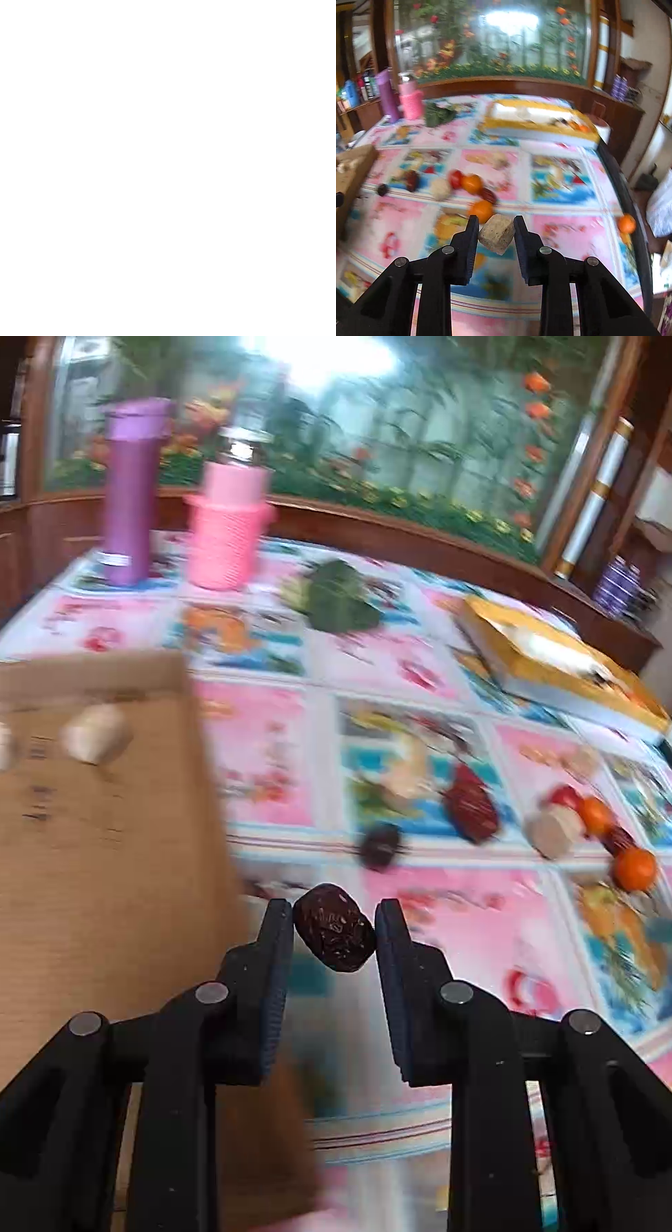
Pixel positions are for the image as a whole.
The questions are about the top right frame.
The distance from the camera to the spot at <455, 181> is 25 centimetres.
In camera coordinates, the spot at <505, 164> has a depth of 31 centimetres.
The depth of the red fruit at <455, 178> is 25 centimetres.
